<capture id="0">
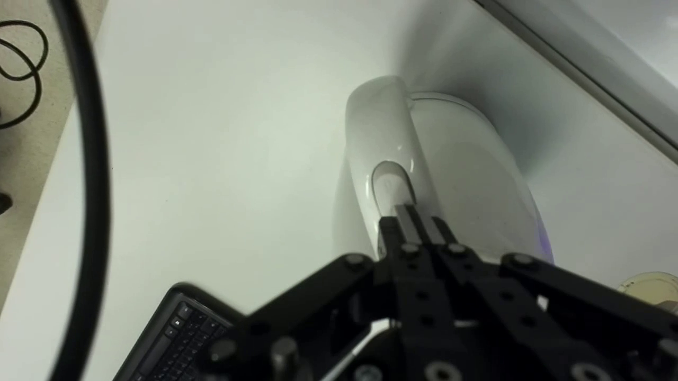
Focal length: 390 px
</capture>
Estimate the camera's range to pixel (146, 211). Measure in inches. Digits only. 19.1
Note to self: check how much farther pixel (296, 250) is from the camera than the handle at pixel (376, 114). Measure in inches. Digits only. 11.0
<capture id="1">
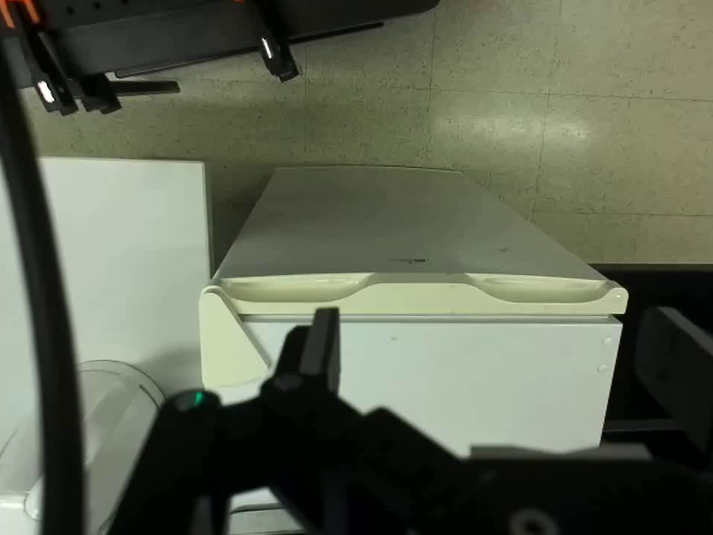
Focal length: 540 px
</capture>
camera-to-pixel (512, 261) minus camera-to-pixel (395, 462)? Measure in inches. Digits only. 22.4
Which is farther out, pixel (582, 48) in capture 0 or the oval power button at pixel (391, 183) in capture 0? pixel (582, 48) in capture 0
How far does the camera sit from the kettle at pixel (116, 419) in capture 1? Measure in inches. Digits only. 25.7
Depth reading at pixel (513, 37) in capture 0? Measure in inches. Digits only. 13.4
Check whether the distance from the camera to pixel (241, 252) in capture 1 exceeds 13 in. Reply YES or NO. YES.
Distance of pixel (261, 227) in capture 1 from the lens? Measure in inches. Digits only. 32.1
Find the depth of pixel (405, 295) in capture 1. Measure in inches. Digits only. 23.5
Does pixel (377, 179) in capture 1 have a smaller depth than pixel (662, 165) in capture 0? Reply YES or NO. NO.
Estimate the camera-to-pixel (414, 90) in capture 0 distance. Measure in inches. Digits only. 14.7
